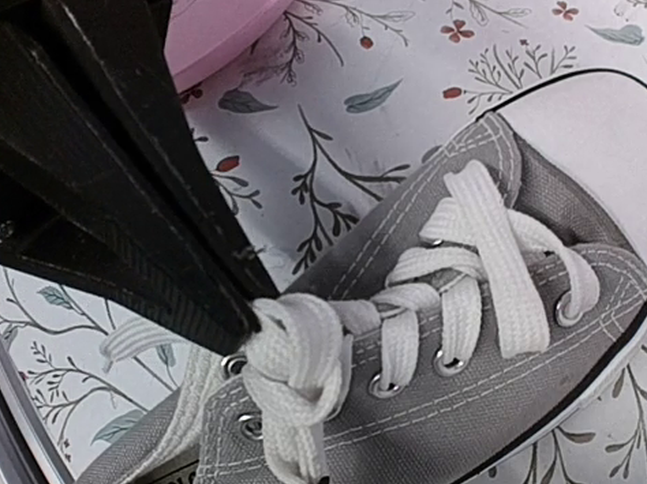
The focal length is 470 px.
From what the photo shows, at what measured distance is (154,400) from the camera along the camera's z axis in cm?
17.3

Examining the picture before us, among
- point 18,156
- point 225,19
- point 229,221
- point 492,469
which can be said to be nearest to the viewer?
point 18,156

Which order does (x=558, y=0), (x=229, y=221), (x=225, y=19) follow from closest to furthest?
1. (x=229, y=221)
2. (x=558, y=0)
3. (x=225, y=19)

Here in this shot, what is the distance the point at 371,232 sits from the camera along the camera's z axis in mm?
126

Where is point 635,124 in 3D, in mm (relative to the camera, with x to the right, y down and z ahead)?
(91, -35, 113)

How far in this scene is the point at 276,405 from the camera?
0.282 feet

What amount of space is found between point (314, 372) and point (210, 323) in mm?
21

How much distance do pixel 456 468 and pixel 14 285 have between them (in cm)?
23.7

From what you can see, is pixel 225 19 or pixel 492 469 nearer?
pixel 492 469

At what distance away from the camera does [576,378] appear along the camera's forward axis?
0.357 feet

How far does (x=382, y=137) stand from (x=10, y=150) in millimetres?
143

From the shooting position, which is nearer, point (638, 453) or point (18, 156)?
point (18, 156)

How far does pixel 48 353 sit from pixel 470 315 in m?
0.197

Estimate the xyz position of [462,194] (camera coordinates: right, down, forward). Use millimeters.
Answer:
(33, -11, 107)

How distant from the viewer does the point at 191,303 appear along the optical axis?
80 mm

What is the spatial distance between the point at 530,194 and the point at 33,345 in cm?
22.9

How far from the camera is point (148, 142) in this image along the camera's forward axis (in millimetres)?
79

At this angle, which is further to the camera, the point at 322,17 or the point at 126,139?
the point at 322,17

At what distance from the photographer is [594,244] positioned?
10.4 cm

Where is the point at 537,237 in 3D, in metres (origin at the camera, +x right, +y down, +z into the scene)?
(0.049, -0.001, 0.100)

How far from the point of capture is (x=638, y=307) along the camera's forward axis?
0.108 m

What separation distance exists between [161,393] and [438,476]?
11.6cm

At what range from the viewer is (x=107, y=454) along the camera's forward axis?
0.379 feet
